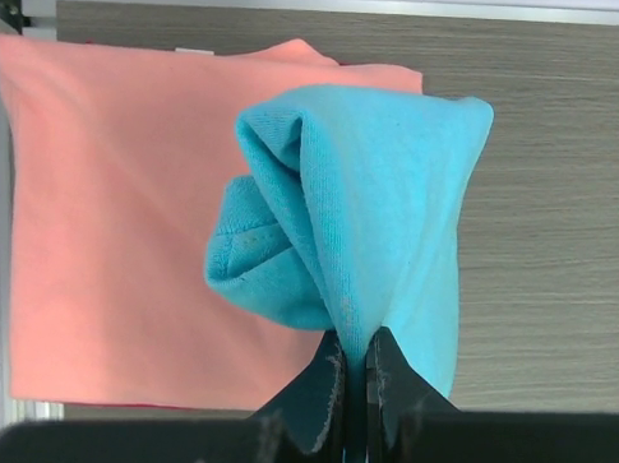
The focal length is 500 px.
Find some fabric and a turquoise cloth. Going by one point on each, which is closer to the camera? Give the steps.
Fabric: at (129, 156), depth ≈ 29.8 cm
Turquoise cloth: at (336, 237), depth ≈ 12.8 cm
Comparison: 12.8 < 29.8
Closer to the camera: turquoise cloth
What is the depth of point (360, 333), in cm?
12.5
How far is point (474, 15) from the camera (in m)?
0.375
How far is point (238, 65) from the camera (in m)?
0.310
